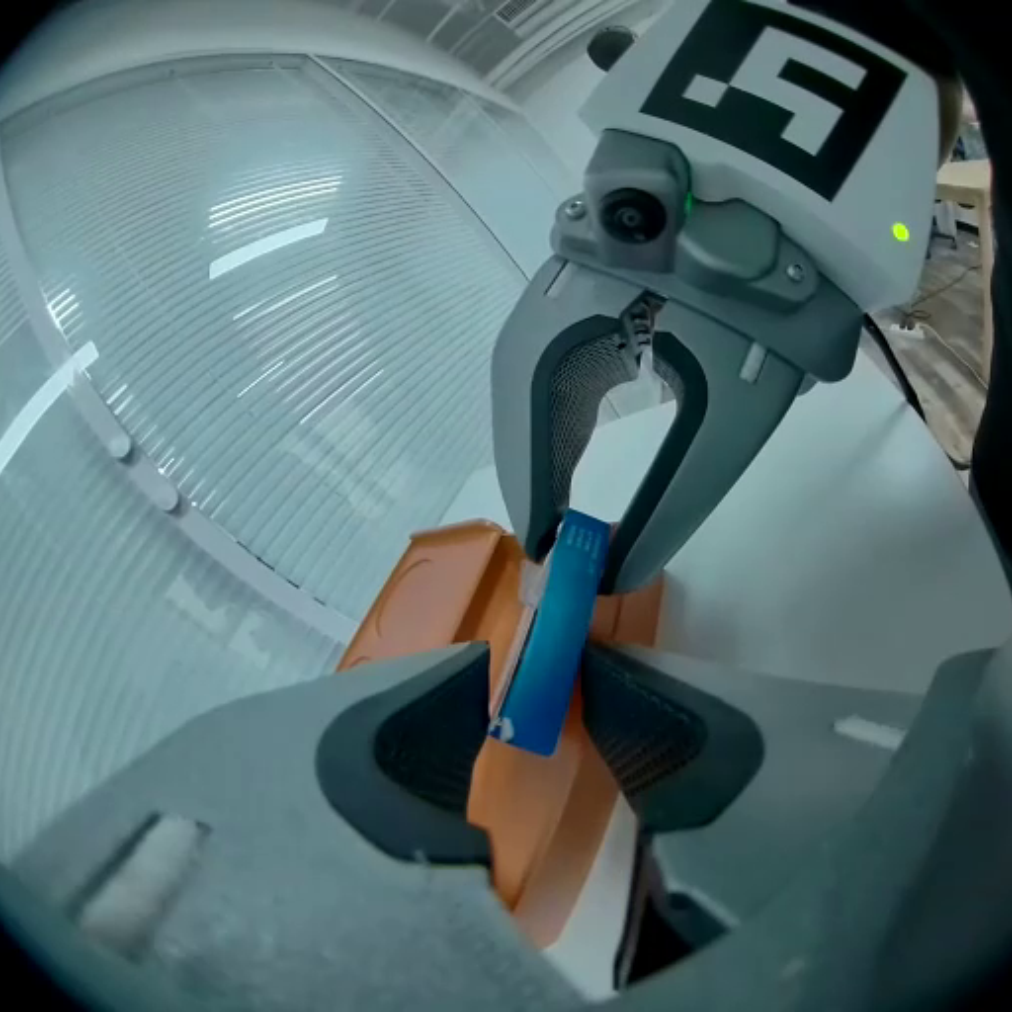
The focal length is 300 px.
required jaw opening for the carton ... 1.5 centimetres
